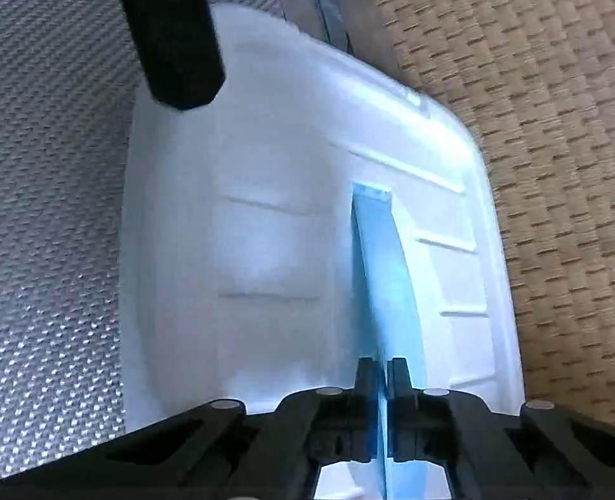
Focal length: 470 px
Which is more close to camera, the spot at pixel 94,141 or the spot at pixel 201,208?
1) the spot at pixel 201,208
2) the spot at pixel 94,141
1) the spot at pixel 201,208
how far is the spot at pixel 201,208 from the spot at pixel 369,269 in real life
1) 3.3 cm
2) 10.1 cm
3) 5.8 cm
3) 5.8 cm
Tell me the distance from the camera to the spot at pixel 301,333.
1) 3.6 cm
2) 14.1 cm
3) 28.0 cm
4) 7.1 cm
2) 14.1 cm
Say the depth of the spot at pixel 232,252.
1) 13.4 cm
2) 24.4 cm
1) 13.4 cm
what is distance of the spot at pixel 570,282 to the camera
1) 39.5 cm
2) 24.0 cm
3) 64.9 cm
2) 24.0 cm
Tell me the distance between the spot at pixel 538,361 and the spot at pixel 94,141.
1) 39.8 cm
2) 61.8 cm
3) 25.7 cm
4) 96.0 cm
3) 25.7 cm
Range to the spot at pixel 538,361?
1) 2.8 cm
2) 5.8 cm
3) 25.0 cm
4) 12.1 cm
3) 25.0 cm
What's the distance from my viewpoint to the spot at pixel 369,269?
1) 15.4 cm
2) 7.7 cm
1) 15.4 cm
